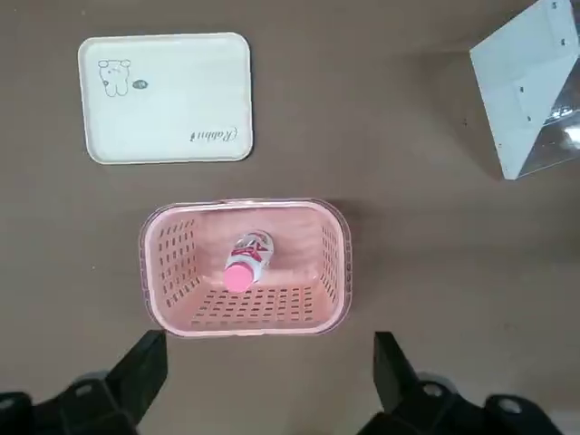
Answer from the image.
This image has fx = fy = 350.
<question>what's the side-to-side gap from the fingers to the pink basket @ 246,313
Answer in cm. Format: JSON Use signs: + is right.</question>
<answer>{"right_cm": -7.3}</answer>
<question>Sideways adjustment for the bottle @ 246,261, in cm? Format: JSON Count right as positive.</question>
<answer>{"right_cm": -5.7}</answer>
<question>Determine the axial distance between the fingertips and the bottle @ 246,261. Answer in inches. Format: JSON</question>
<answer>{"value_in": 12.3}</answer>
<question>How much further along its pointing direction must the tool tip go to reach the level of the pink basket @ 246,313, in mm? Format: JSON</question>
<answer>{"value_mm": 401}</answer>
